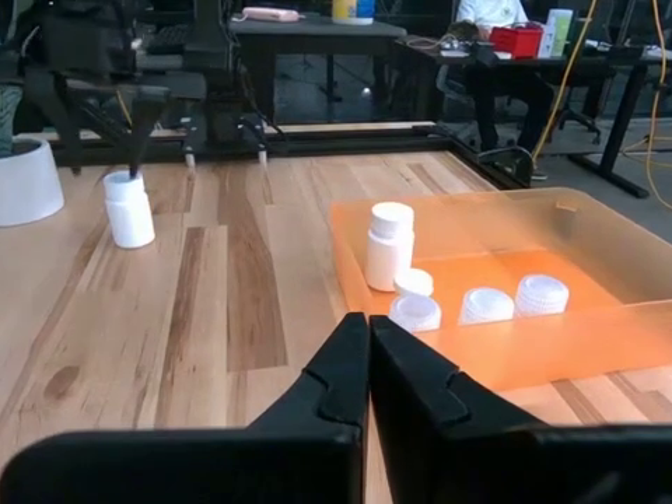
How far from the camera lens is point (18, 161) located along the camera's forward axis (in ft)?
1.55

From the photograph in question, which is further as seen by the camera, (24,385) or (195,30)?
(195,30)

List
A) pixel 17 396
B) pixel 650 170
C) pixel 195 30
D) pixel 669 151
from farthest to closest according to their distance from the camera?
pixel 669 151 → pixel 650 170 → pixel 195 30 → pixel 17 396

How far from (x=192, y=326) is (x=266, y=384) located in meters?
0.09

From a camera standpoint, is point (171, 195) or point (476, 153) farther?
point (476, 153)

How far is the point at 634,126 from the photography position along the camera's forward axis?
385.1cm

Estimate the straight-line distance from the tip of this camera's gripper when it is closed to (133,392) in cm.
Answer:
25.1

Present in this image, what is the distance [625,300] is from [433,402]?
41.0 cm

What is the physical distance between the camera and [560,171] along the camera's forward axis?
3.26 metres

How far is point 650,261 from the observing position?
1.224 feet

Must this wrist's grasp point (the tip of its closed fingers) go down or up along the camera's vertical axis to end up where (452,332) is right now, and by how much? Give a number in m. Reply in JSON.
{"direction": "down", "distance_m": 0.028}

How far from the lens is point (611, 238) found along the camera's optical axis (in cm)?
41.2

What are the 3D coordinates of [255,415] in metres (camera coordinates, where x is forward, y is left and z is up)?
(0.288, 0.051, -0.104)

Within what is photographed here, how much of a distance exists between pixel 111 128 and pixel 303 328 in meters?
0.51

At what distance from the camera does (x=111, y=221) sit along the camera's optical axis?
0.45 meters

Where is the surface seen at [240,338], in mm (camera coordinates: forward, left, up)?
(351, 74, -67)

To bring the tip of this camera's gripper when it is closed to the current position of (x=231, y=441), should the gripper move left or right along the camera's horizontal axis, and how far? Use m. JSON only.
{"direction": "left", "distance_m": 0.017}

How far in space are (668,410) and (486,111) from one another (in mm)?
2738

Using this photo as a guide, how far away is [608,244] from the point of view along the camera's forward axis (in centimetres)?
41.5

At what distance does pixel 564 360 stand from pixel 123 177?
0.42 meters

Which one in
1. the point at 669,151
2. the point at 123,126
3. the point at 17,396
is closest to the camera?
the point at 17,396

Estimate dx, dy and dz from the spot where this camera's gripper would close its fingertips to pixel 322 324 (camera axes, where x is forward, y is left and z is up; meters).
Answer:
(0.259, 0.020, -0.040)

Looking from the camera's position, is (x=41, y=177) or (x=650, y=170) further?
(x=650, y=170)

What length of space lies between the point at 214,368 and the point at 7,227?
341 mm

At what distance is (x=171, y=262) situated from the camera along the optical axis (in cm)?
44.2

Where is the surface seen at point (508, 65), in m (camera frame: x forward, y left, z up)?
(2.536, -0.965, 1.044)

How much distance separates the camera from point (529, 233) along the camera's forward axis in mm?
467
